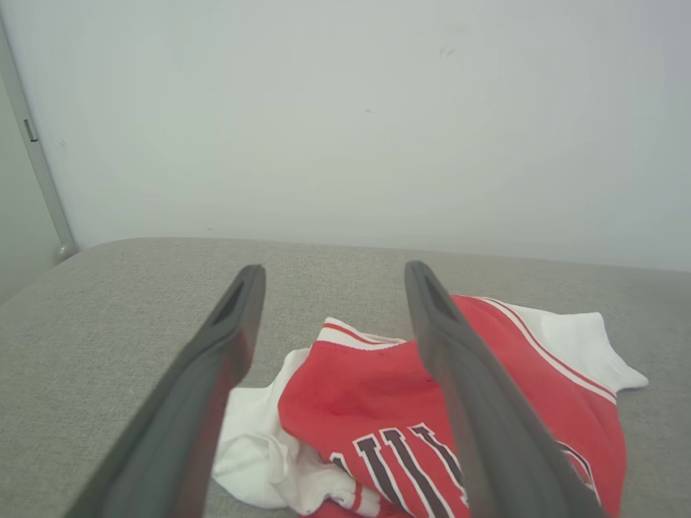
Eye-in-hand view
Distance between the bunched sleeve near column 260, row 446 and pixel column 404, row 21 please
Around 0.544 meters.
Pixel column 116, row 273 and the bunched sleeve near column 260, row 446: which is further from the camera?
Pixel column 116, row 273.
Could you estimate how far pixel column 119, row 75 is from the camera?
Roughly 0.533 meters.
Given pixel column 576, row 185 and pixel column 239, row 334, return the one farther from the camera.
Pixel column 576, row 185, it's more distant.
